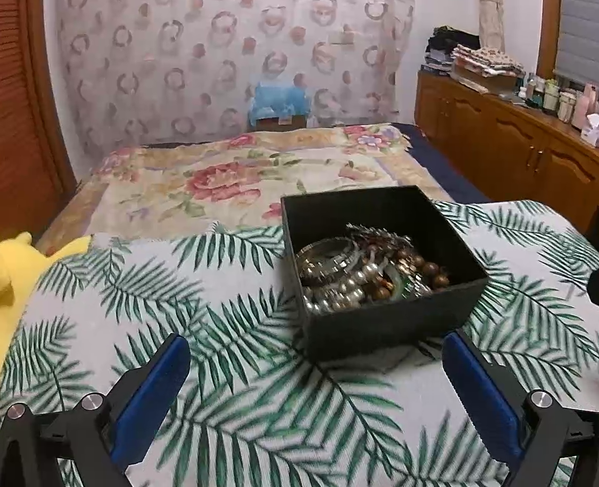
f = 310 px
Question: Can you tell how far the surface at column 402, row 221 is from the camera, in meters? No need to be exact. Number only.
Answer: 0.29

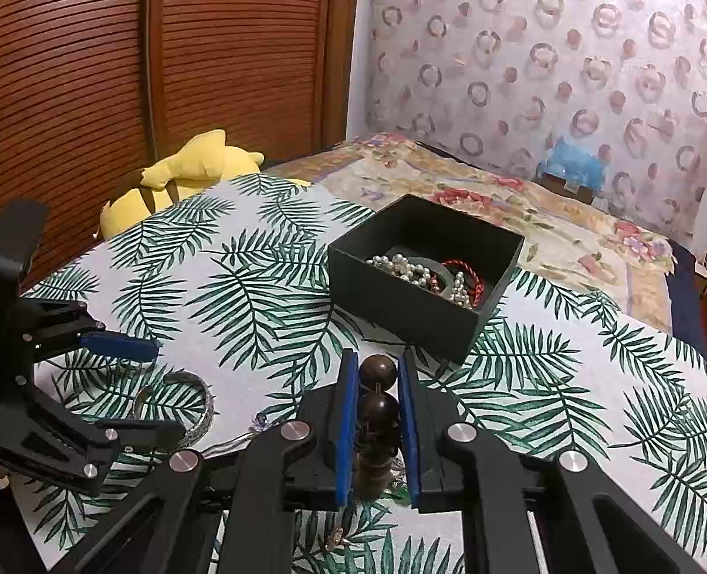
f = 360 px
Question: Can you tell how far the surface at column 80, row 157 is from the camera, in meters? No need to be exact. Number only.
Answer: 0.70

